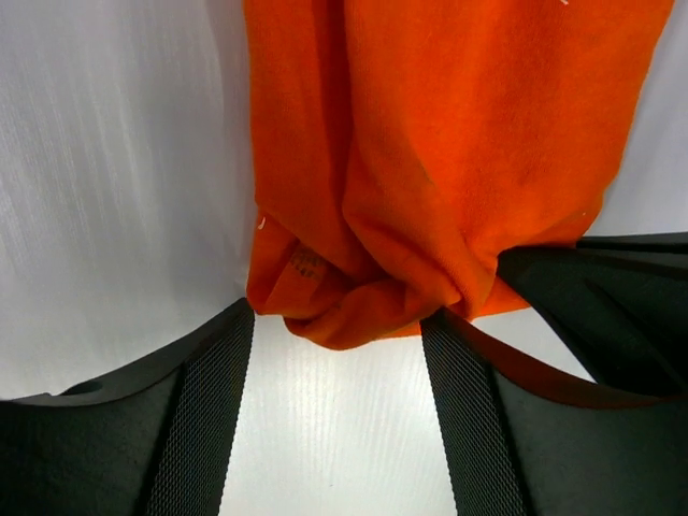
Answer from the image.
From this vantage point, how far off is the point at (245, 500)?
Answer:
19.8 cm.
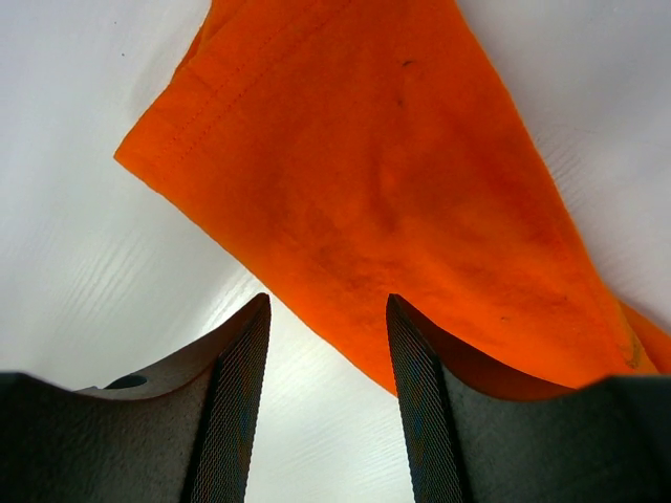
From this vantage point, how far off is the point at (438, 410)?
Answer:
8.1 cm.
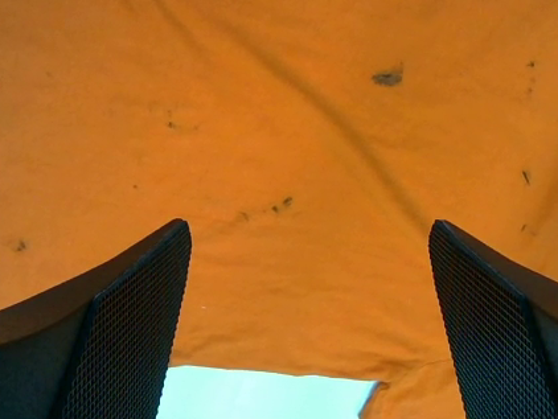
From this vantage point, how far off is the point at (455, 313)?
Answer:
13.0 cm.
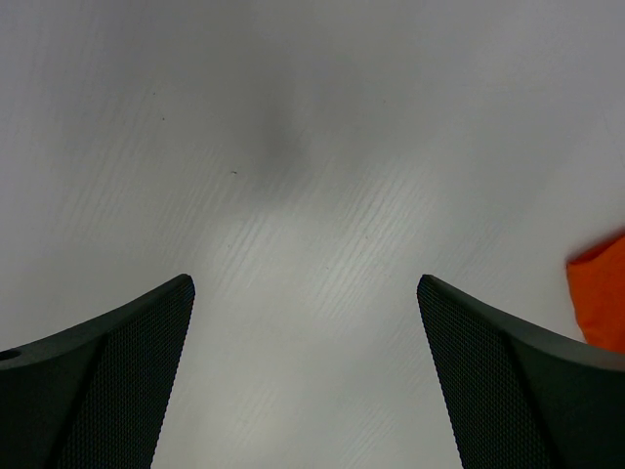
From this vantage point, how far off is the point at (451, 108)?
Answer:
19.7 cm.
